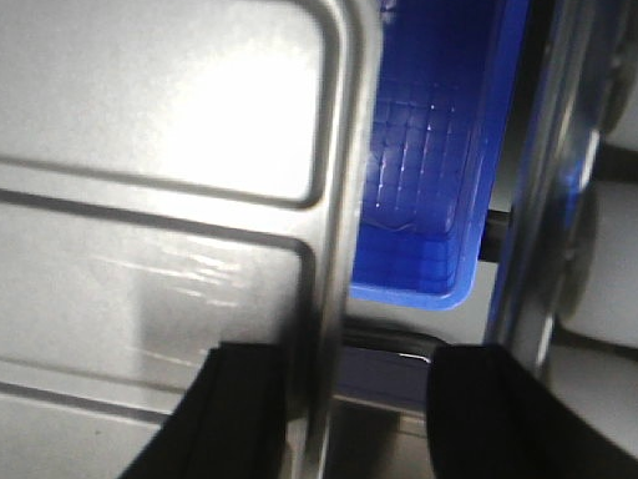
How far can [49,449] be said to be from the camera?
6.03 inches

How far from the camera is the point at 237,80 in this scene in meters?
0.106

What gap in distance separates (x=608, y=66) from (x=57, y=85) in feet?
0.319

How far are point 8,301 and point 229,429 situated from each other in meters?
0.080

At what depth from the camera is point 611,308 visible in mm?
108

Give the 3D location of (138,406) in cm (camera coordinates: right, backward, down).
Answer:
(-4.2, -14.6, 3.9)

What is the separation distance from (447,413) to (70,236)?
79mm

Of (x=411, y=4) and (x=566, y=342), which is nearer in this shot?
(x=566, y=342)

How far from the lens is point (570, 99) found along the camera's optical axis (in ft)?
0.360

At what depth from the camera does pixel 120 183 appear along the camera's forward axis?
11.8 cm

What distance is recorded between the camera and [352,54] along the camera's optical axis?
9.7 cm

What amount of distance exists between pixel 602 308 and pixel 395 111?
469 mm

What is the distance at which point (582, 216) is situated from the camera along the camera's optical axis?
112 millimetres

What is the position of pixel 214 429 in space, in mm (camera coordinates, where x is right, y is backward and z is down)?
(-14, -83, 25)

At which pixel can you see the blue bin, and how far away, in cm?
(434,192), 61.9 cm

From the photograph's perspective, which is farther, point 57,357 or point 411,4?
point 411,4

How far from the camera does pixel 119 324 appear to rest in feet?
0.410

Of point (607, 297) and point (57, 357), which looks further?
point (57, 357)
